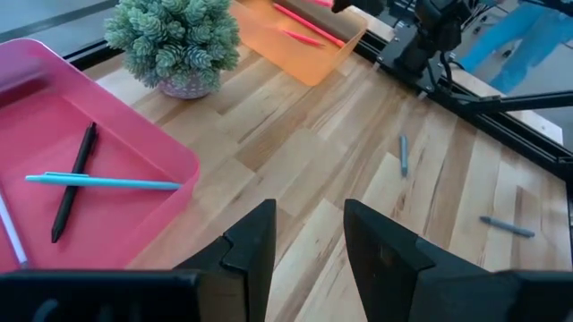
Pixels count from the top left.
[INFO] pixel of the black pen: (65, 207)
[INFO] greater camera distance (the point at (83, 114), the point at (38, 165)): the point at (83, 114)
[INFO] light-blue stick visible: yes
